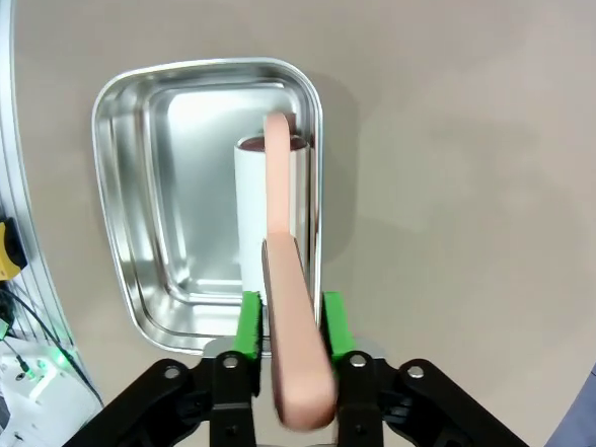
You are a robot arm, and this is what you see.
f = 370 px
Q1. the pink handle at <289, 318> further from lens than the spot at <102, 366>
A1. no

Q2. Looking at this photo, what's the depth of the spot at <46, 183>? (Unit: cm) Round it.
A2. The depth is 25cm.

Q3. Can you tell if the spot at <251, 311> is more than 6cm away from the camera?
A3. yes

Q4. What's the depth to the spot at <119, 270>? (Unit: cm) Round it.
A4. Close to 21cm.

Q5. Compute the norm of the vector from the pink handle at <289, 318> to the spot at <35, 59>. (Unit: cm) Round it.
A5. Roughly 27cm.

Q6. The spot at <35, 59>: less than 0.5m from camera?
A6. yes

